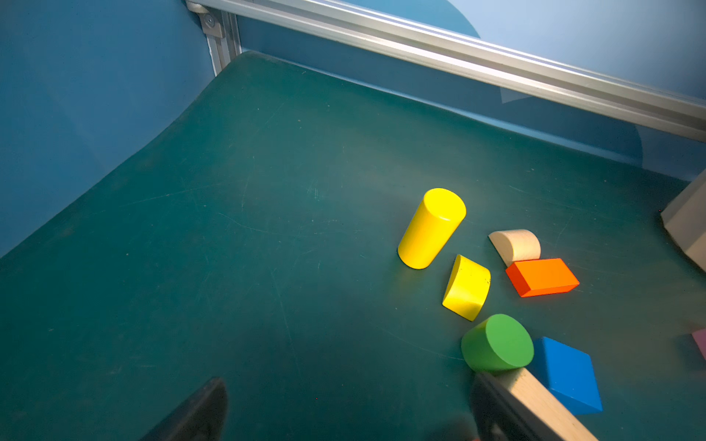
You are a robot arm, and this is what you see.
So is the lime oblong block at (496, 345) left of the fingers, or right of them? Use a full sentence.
Relative to my fingers, the lime oblong block at (496, 345) is on my right.

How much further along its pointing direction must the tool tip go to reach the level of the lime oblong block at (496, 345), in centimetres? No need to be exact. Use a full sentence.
The lime oblong block at (496, 345) lies ahead of the gripper tips, along the gripper axis, by 4 centimetres.

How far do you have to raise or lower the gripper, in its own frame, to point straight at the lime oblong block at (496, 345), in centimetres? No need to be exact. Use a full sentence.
In the gripper frame, the vertical correction needed to align with the lime oblong block at (496, 345) is 3 centimetres down.

